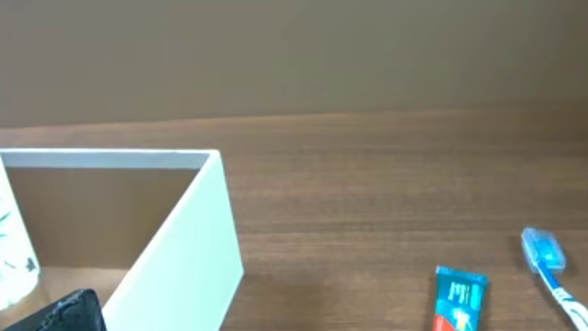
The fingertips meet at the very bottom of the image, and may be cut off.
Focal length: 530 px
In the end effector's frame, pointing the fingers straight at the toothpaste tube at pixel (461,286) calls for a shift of 2 inches right and 7 inches down.
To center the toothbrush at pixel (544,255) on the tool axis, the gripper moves 5 inches right and 7 inches down.
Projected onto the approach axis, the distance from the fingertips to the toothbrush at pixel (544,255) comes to 9 inches.
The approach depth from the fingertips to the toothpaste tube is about 8 inches.
